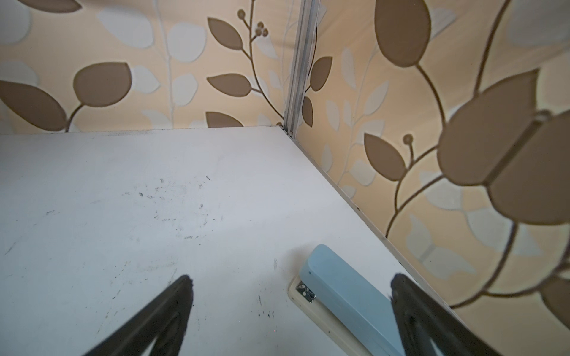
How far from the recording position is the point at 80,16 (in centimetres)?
34.2

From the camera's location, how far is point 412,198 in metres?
0.336

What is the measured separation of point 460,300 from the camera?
0.946 ft

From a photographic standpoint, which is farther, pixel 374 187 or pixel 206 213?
pixel 374 187

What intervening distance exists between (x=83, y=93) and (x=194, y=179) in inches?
11.07

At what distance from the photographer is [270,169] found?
1.404 feet

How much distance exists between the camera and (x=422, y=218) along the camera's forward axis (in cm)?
32.5

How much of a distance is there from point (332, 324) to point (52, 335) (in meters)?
0.248

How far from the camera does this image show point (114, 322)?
184 millimetres

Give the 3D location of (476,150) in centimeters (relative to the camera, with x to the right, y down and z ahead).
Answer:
(23.9, -2.9, 25.6)

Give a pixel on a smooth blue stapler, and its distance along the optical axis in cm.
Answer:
(345,292), 17.6 cm

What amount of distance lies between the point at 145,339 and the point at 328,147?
0.482m

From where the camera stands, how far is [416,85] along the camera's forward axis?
1.015ft

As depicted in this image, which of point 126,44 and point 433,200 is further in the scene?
point 126,44

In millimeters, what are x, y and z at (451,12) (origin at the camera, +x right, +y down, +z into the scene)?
(213, -199, 262)

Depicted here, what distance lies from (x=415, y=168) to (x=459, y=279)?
0.528 ft

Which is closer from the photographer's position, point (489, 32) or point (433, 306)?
point (433, 306)

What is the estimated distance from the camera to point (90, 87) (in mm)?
390
